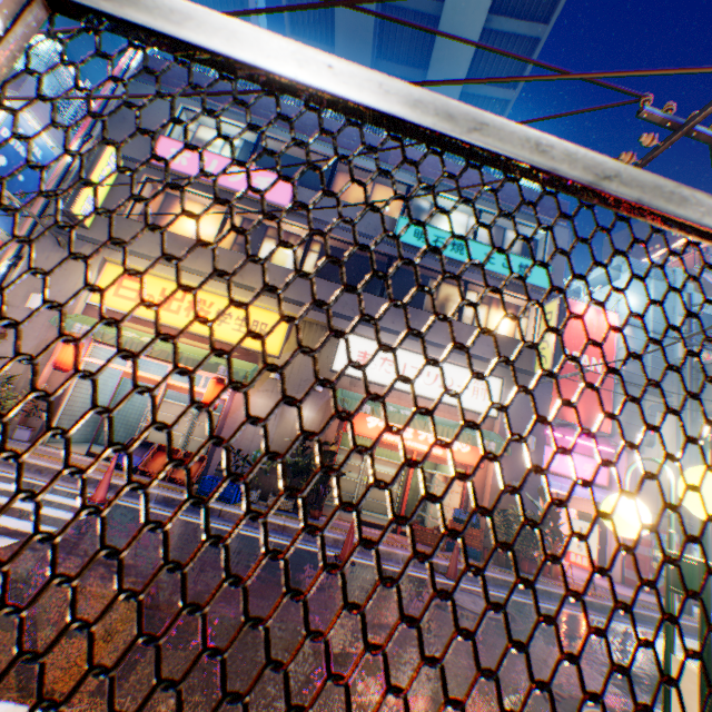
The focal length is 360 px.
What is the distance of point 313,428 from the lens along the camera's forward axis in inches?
412

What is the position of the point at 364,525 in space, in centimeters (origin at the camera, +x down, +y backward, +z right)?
(483, -1012, 24)

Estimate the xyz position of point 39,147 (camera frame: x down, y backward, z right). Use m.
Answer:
(-9.06, -15.46, -13.75)

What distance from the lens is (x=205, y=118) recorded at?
12336 millimetres

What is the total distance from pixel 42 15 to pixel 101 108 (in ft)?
52.3

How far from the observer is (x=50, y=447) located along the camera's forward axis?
30.3ft

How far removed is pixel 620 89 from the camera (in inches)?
159

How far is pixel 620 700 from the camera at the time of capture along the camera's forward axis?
4.33 meters

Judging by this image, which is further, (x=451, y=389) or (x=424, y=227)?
(x=424, y=227)

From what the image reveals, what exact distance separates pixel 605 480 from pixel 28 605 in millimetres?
17161

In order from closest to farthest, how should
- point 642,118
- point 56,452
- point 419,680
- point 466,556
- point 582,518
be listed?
point 466,556
point 419,680
point 642,118
point 56,452
point 582,518

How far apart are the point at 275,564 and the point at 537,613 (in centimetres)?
638

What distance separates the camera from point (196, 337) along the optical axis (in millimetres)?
10812

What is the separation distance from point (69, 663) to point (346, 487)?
10.9m

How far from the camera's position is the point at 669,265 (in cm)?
2481

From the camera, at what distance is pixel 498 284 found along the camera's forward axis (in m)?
12.3

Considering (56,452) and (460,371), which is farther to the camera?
(460,371)

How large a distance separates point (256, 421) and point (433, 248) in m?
0.34

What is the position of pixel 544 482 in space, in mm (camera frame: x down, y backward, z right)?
(163, -458, 243)

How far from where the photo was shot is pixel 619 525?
94.2 inches

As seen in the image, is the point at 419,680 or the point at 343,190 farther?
the point at 419,680

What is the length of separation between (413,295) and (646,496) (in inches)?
691

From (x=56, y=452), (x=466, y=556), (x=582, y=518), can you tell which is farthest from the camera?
(x=582, y=518)
